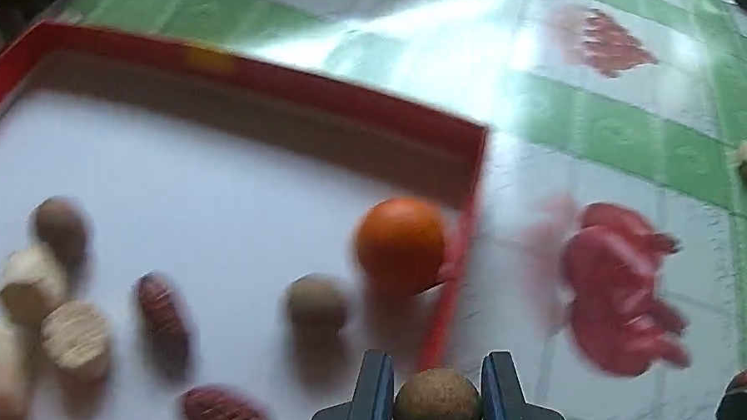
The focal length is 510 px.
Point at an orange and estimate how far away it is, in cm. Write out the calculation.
Location: (400, 234)
Edge pixels: (400, 197), (400, 293)
Apparent size = 293 - 197 = 96 px
Actual size ≈ 3.3 cm
Distance = focal length · actual size / apparent size = 510 · 3.3 / 96 = 17.5 cm
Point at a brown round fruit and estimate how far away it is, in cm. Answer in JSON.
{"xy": [438, 407], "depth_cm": 11.0}
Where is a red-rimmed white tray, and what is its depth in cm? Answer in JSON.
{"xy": [230, 174], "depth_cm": 20.5}
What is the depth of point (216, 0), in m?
0.27
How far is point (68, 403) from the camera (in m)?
0.14
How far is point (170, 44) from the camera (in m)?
0.21
